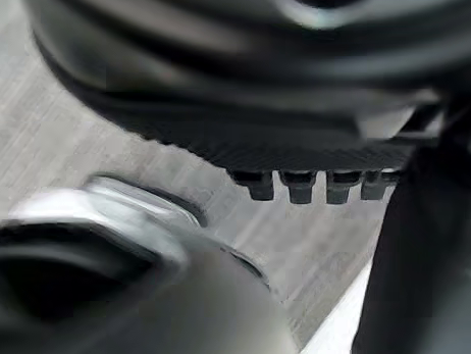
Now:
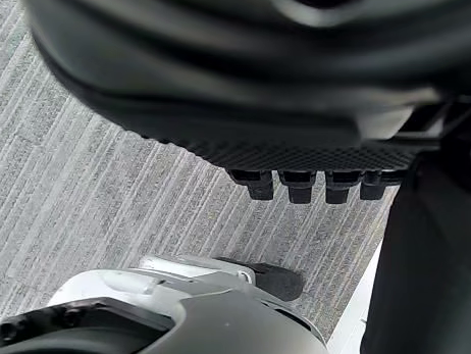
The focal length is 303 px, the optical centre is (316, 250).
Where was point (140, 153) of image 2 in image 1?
hidden
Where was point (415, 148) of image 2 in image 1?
on the gripper
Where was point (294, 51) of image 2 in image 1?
on the gripper
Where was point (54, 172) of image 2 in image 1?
hidden
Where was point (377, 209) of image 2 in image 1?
hidden
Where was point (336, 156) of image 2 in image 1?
on the gripper
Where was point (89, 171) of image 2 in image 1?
hidden
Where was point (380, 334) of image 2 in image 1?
on the gripper
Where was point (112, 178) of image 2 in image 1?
hidden
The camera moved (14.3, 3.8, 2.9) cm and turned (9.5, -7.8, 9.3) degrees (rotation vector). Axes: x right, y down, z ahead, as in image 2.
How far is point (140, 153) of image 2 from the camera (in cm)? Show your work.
In image 1: hidden, so can't triangulate
Estimated depth ≈ 57.4 cm
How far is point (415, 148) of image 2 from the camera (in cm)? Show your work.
In image 1: it moves with the camera, so can't triangulate
Estimated depth ≈ 6.6 cm
